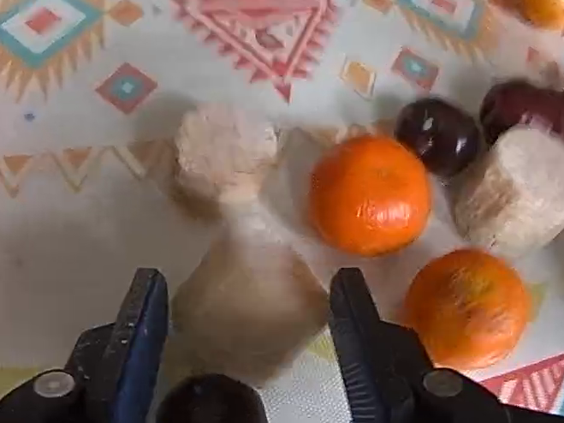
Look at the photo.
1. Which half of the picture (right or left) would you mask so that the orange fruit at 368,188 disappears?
right
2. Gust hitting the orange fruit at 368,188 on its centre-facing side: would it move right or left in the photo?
right
